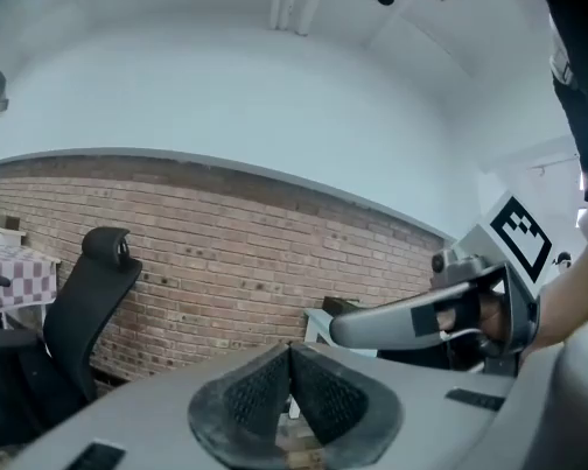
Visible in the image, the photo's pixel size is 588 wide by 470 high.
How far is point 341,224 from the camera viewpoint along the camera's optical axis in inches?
41.86

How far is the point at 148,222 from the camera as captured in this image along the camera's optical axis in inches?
30.62

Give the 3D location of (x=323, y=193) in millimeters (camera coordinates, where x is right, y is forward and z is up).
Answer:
(178, 1054, 254)

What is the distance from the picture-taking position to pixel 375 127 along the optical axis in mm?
1061

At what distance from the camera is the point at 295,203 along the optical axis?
1.000 meters

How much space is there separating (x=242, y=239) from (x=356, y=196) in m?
0.674

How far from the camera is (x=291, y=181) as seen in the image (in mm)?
933

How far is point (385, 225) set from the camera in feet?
3.797

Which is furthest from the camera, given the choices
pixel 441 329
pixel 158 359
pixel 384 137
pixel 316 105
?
pixel 384 137

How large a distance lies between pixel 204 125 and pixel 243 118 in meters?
0.200

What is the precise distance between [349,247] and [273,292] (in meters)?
0.528

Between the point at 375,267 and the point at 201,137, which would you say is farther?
the point at 375,267

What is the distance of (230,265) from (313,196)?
1.987 feet

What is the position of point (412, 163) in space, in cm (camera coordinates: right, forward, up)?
(84.7, 112.2, 52.8)

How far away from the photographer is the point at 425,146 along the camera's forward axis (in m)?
1.197

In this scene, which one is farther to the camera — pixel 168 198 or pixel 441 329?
pixel 168 198

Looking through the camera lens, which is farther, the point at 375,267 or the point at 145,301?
the point at 375,267

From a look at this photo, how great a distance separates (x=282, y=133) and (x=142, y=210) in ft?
2.795

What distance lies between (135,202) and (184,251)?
1.340 ft

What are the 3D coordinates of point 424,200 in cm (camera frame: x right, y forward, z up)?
(92.9, 111.9, 27.0)

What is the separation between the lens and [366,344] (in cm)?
10.2

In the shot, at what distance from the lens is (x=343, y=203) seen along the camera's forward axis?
108.3 centimetres

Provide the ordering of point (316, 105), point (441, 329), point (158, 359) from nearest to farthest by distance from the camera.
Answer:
1. point (441, 329)
2. point (158, 359)
3. point (316, 105)
